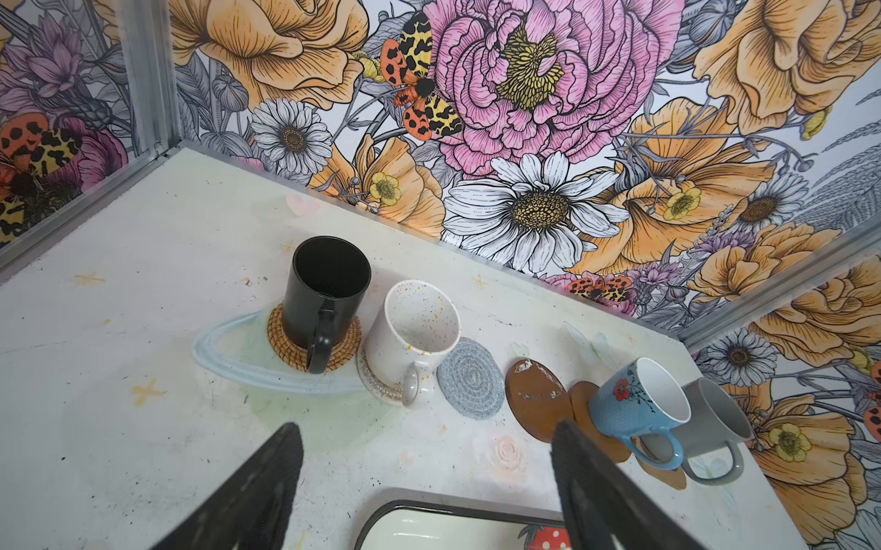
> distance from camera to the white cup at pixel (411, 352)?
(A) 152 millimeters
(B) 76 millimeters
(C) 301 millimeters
C
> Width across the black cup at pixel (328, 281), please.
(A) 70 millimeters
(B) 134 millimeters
A
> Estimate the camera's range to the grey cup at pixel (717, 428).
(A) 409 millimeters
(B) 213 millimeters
A
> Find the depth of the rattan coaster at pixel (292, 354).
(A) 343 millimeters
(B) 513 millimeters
A
